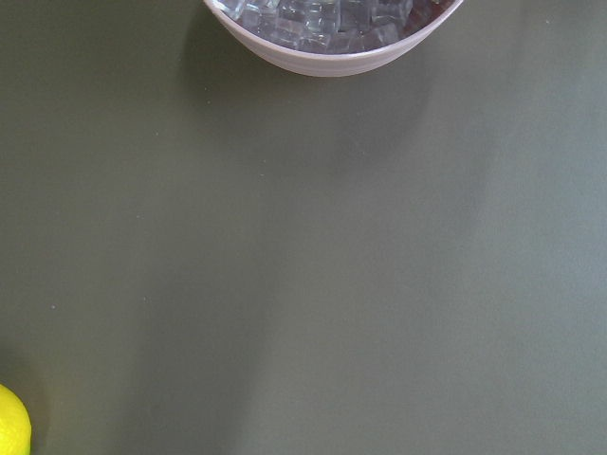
Need depth of the spot at pixel (560, 52) from the camera. [centimeters] Tell me briefly.
Answer:
35.7 cm or so.
The spot at pixel (413, 274) — depth in centimeters? Tell me briefly.
Answer:
I'd say 34.0 cm.
Estimate the camera's range to the spot at pixel (421, 263). [centimeters] Tell me briefly.
Answer:
Estimated at 34.1 cm.
How far do you reckon the spot at pixel (420, 377) is from the spot at pixel (20, 243) in centimeters? Tell me briefly.
Answer:
Around 32.7 cm, point to point.
Judging from the image, how far is the spot at pixel (560, 52) from the spot at pixel (413, 274) in centimeters? Tell me briefly.
Answer:
Roughly 21.9 cm.
From where this photo was taken, how far away is the spot at pixel (420, 377) in centimeters? Tell me briefly.
Answer:
The spot at pixel (420, 377) sits about 33.2 cm away.
The spot at pixel (20, 243) is how far from the camera in centimeters? Tell me briefly.
Answer:
I'd say 34.4 cm.
